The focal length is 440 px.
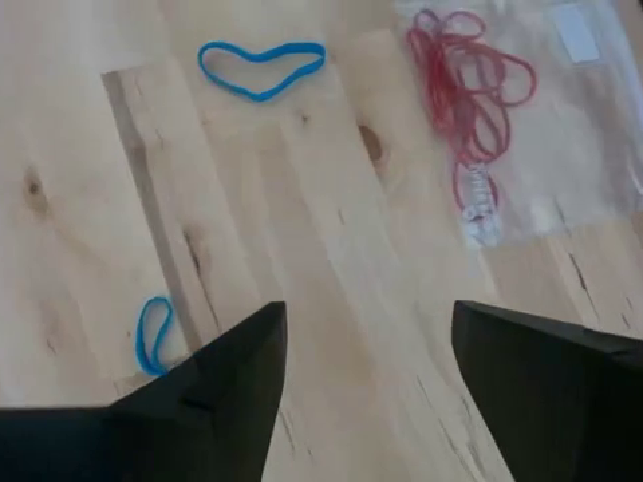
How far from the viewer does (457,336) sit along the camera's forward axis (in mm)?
105

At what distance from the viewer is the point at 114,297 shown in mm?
229

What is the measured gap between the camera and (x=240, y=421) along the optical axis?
67mm

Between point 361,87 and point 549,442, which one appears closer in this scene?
point 549,442

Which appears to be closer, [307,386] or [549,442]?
[549,442]

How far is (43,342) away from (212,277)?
0.090m

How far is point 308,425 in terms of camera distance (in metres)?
0.229

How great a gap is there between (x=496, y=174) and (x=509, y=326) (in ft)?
0.662

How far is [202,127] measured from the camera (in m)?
0.249

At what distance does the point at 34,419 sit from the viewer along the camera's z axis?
0.114 feet

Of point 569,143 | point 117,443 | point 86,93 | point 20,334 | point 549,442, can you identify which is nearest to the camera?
point 117,443

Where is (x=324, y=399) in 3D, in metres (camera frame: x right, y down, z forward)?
(0.002, 0.085, 0.233)

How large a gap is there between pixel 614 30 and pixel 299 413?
0.325 metres

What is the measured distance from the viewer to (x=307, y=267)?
0.799ft

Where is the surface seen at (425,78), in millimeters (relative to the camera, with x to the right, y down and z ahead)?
(65, -102, 271)

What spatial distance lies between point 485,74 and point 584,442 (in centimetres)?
26.3

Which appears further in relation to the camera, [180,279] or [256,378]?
[180,279]

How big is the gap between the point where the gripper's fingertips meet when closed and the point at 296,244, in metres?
0.139

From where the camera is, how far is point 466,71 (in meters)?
0.275

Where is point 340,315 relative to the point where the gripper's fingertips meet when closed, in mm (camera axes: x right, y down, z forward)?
(-1, 22, 132)

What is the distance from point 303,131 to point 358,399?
0.509 feet

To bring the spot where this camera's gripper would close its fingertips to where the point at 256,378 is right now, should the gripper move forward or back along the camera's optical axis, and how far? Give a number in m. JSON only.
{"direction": "back", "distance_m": 0.033}

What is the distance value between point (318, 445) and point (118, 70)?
237mm

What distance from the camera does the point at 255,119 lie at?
0.833ft

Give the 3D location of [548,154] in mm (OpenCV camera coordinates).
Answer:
(144, -55, 272)

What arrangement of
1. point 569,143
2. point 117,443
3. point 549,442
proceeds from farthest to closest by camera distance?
point 569,143 → point 549,442 → point 117,443

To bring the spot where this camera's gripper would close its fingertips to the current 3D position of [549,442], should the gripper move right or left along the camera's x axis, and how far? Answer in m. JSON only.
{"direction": "right", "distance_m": 0.025}
